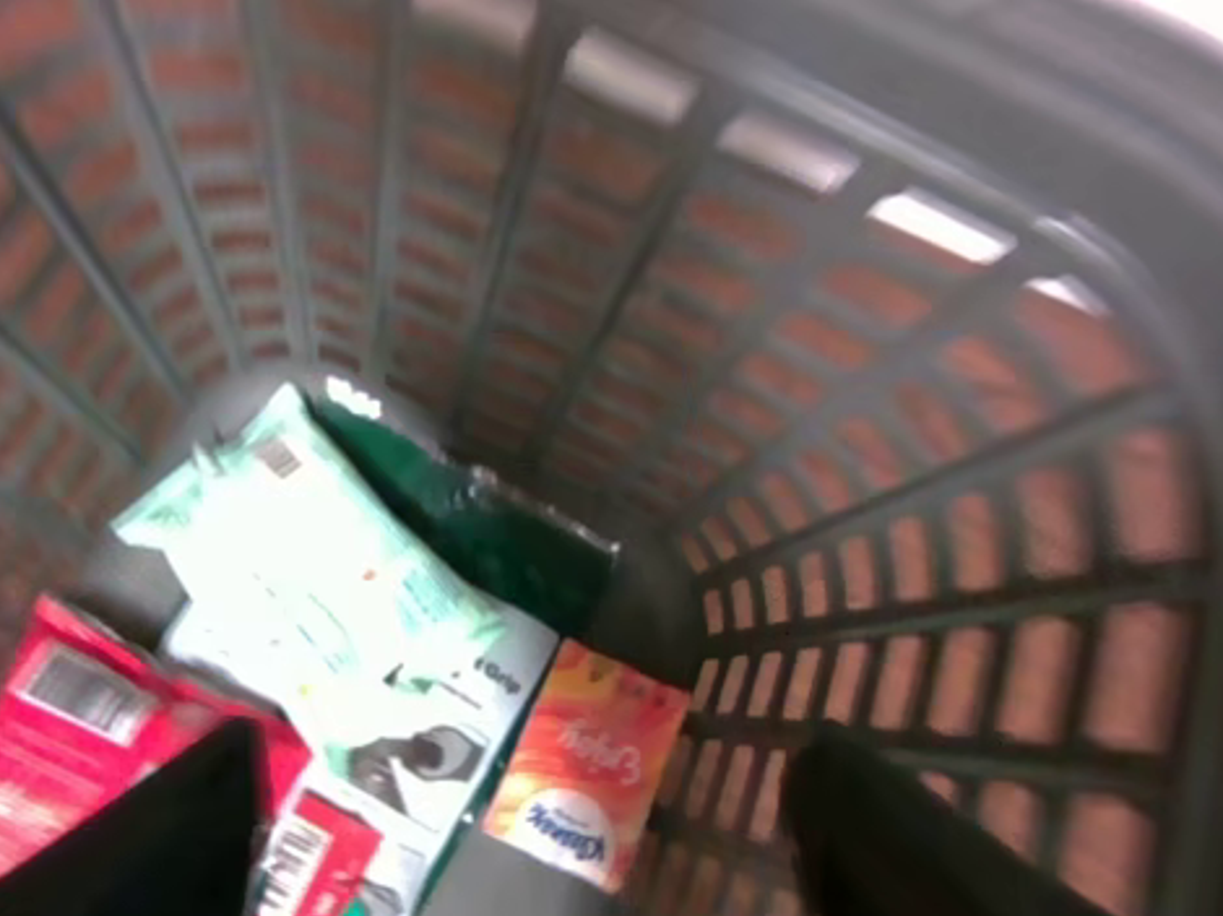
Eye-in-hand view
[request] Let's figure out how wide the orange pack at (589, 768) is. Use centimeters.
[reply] I'd put it at 5.3 cm.
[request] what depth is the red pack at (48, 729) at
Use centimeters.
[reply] Approximately 27.3 cm.
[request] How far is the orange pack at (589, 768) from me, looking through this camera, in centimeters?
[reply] 30.9 cm, roughly.
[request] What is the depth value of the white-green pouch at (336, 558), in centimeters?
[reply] Close to 30.8 cm.
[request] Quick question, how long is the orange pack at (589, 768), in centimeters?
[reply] It's about 7.5 cm long.
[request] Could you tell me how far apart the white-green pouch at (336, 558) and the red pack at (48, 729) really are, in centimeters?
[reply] They're about 10.8 cm apart.
